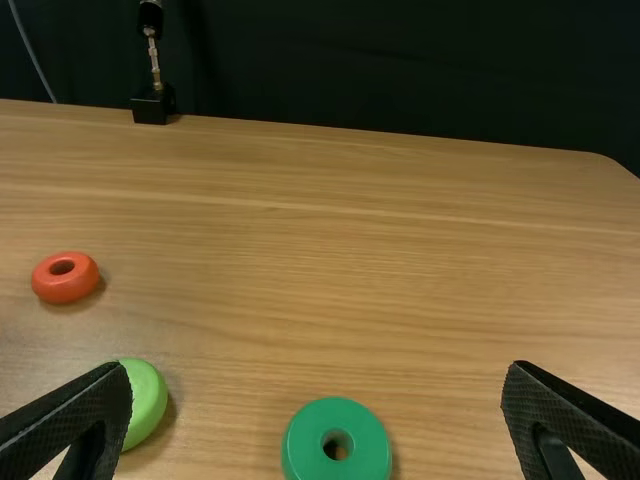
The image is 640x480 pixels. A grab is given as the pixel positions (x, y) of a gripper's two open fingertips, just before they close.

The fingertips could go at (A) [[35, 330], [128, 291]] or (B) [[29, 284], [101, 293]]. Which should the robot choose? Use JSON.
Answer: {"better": "B", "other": "misses"}

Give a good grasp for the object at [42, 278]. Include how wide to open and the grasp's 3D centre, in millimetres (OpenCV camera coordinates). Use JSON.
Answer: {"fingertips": [[18, 302], [113, 269]], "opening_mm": 65, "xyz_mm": [-186, 33, 293]}

